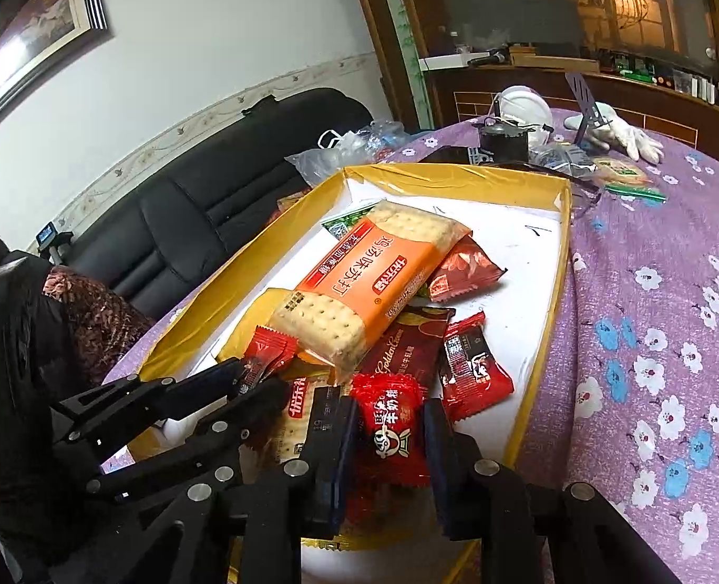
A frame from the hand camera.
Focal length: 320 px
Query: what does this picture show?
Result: a black gripper reaches into a yellow-edged box of wrapped snacks on a table with a purple flowered cloth.
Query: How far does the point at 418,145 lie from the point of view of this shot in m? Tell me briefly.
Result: About 0.425 meters from the camera.
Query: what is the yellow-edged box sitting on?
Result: the table with the purple flowered cloth
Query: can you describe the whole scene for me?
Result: a shallow white box with yellow edges sits on a table covered in a purple floral cloth, holding crackers and small red packets. black gripper jaws are around a red packet at the front. behind the table there's a black sofa against a pale wall, plus a white glove and other odds and ends at the far end of the table.
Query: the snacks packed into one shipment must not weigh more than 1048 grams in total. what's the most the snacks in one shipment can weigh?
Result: they can weigh at most 1048 grams in total.
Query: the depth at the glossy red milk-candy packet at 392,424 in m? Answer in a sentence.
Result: I'd estimate 0.106 meters.
